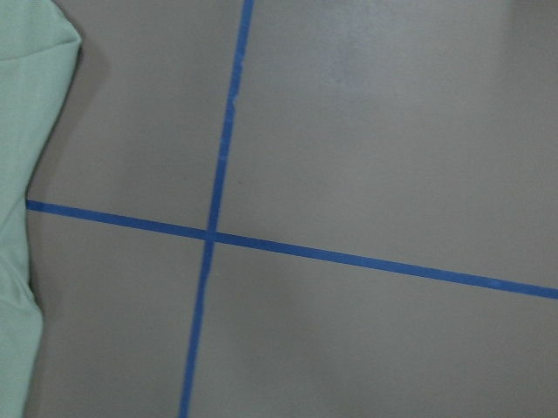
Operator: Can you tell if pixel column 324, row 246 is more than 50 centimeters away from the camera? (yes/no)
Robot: No
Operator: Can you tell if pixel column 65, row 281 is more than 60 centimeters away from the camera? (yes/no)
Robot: No
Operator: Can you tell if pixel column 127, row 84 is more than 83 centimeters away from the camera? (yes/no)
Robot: No
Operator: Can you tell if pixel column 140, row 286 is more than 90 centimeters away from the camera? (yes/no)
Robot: No
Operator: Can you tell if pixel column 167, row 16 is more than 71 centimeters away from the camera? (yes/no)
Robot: No
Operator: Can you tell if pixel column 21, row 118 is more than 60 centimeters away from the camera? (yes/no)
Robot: No
